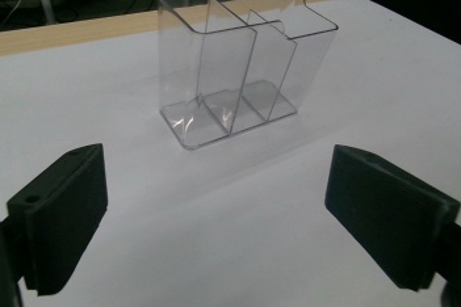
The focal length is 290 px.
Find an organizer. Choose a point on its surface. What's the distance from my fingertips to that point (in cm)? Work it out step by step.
Where the fingertips would meet: pixel (223, 162), depth ≈ 11.2 cm
Organizer: pixel (243, 47), depth ≈ 18.2 cm
Forward = object depth - fingertip depth = 18.2 - 11.2 = 7.0 cm
Right of the fingertips ≈ 1.9 cm
Down from the fingertips ≈ -7.2 cm
Straight-line distance = √(forward² + right² + down²) = √(7.0² + 1.9² + (-7.2)²) = 10.2 cm
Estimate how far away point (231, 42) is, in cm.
17.4
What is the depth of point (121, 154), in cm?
22.9
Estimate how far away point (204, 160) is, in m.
0.233
